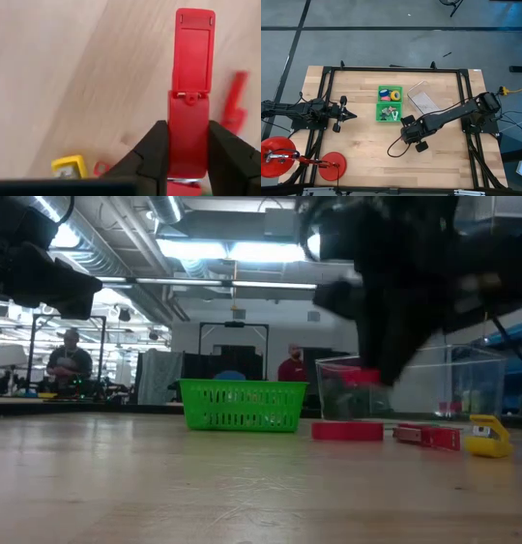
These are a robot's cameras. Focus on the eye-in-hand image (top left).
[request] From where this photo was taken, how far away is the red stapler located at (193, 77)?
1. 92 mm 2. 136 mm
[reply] 1. 92 mm
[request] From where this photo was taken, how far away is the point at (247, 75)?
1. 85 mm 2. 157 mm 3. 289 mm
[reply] 2. 157 mm
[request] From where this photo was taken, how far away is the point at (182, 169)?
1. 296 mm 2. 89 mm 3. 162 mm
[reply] 2. 89 mm
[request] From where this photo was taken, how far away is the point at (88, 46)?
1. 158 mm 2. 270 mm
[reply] 1. 158 mm
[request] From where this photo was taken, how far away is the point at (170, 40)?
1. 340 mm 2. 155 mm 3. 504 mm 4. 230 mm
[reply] 2. 155 mm
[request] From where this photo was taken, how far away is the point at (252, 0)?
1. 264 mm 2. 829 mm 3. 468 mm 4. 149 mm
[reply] 4. 149 mm
